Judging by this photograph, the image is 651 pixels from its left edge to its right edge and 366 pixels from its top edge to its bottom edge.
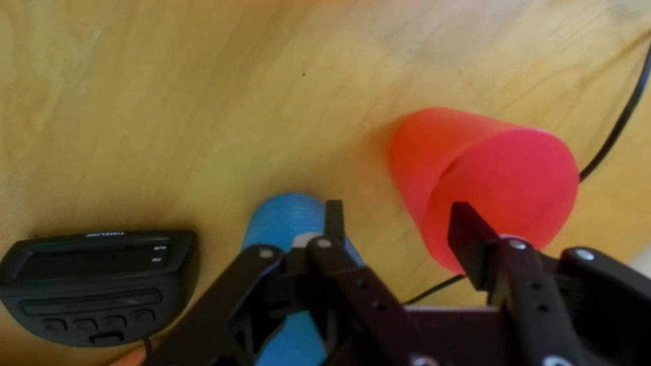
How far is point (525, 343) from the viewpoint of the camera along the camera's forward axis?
0.07 metres

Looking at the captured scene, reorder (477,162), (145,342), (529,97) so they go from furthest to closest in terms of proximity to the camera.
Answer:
(145,342) > (529,97) > (477,162)

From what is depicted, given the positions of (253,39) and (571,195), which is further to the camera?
(253,39)

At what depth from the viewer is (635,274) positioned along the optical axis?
0.11 meters

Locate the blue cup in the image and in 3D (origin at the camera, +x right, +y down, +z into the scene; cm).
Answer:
(287, 218), at (-2.2, 1.9, 20.7)

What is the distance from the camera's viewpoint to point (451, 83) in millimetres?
231

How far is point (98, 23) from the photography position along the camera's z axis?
18.6cm

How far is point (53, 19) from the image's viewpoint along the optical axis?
0.18m

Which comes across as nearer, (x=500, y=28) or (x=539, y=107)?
(x=500, y=28)

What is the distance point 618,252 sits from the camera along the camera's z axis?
0.32 metres

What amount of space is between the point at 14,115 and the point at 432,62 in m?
0.23

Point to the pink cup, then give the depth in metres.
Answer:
(509, 173), 0.163 metres

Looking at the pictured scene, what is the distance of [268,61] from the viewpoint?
0.21 metres

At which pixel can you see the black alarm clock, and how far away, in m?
(94, 293), 0.206 m

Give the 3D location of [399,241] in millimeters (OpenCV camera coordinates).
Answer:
(54, 42, 277)

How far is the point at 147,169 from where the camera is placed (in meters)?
0.22

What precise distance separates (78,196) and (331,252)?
18.2 centimetres

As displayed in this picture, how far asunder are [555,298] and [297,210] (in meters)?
0.15

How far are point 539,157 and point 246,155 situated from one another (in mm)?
156

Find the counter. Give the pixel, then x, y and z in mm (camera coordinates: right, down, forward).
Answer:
(203, 111), at (-71, -42, 213)

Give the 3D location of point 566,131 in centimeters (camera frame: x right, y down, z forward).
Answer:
(16.6, -3.7, 25.8)
